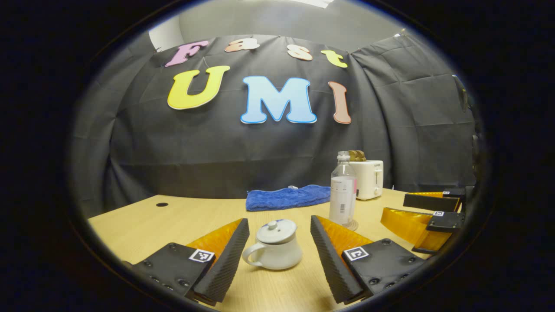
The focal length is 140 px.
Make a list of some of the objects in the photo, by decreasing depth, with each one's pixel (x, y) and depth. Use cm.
- brown letter I: [341, 115]; 73.3 cm
- blue letter M: [294, 92]; 67.2 cm
- yellow letter U: [178, 98]; 51.9 cm
- blue towel: [256, 200]; 51.6 cm
- white toaster: [370, 173]; 43.7 cm
- clear plastic bottle: [344, 178]; 28.0 cm
- white ceramic teapot: [276, 246]; 15.9 cm

